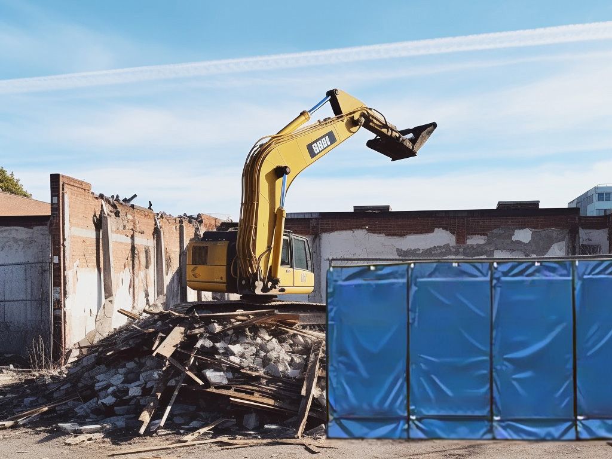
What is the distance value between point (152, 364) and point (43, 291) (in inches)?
229

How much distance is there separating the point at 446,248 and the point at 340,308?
17440 mm

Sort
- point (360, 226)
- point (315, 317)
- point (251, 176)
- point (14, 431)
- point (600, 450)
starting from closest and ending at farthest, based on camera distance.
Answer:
point (600, 450) < point (14, 431) < point (251, 176) < point (315, 317) < point (360, 226)

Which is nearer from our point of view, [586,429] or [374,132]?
[586,429]

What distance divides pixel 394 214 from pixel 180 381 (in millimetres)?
15469

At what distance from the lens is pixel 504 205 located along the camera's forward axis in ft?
89.8

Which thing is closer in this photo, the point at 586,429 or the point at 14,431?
the point at 586,429

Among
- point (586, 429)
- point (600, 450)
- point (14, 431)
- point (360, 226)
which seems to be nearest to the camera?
point (586, 429)

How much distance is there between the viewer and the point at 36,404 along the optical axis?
11.4m

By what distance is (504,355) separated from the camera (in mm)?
7297

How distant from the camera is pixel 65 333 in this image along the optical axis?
14.7 meters

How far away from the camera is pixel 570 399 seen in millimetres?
7188

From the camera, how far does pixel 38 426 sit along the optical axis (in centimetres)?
1034

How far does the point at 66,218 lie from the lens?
48.9 ft

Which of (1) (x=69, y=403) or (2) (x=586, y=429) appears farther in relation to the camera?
(1) (x=69, y=403)

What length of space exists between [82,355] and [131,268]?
4.45 metres

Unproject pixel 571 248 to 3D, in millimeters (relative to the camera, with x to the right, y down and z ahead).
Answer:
(10503, 744, 23422)

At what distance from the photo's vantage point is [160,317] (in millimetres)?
13320

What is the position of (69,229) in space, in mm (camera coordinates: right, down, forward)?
(-6022, -8, 15094)

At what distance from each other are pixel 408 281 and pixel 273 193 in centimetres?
584

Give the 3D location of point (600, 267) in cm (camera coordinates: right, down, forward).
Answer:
(365, 47, 734)

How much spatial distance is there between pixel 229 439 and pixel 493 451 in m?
3.99

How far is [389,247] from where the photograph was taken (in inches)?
962
